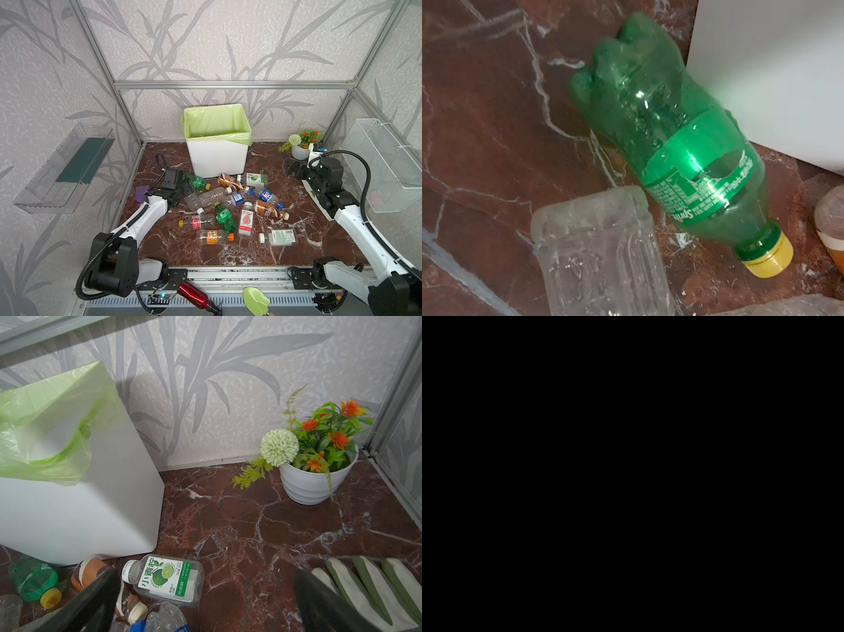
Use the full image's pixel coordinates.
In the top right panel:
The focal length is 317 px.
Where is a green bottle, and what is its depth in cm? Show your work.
Position in the image: (678, 146)
Endpoints: (598, 42), (778, 272)
Size in pixels = √((778 - 598)² + (272 - 42)²) = 292 px
Actual size ≈ 15.7 cm
Depth = focal length × actual size / size in pixels = 317 × 15.7 / 292 = 17.0 cm
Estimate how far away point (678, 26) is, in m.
0.232
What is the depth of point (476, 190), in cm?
17.7
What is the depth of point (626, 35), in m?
0.159
